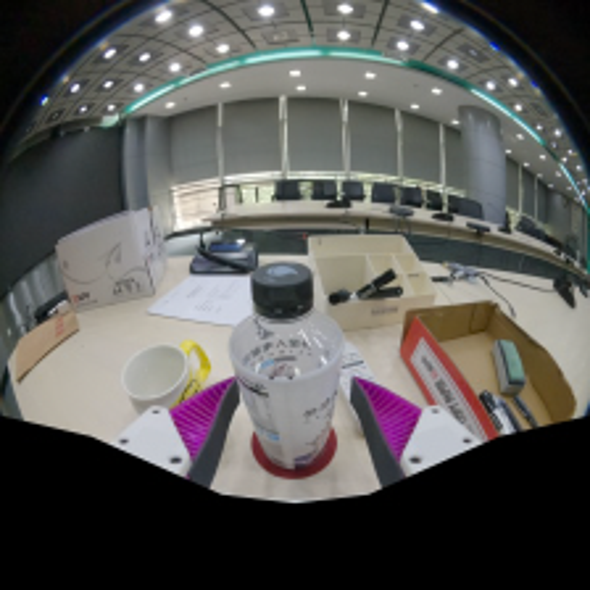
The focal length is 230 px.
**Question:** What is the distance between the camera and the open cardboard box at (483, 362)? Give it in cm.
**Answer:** Roughly 27.0 centimeters from the viewpoint.

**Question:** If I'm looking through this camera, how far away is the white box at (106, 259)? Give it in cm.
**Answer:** 42.0 centimeters.

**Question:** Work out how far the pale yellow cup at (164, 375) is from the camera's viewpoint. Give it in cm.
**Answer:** 22.4 centimeters from the camera.

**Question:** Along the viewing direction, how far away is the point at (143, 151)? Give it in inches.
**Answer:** The depth is 120.5 inches.

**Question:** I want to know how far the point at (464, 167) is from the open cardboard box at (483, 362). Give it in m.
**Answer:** About 4.854 meters apart.

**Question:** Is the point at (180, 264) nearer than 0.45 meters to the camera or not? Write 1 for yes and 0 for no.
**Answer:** 0

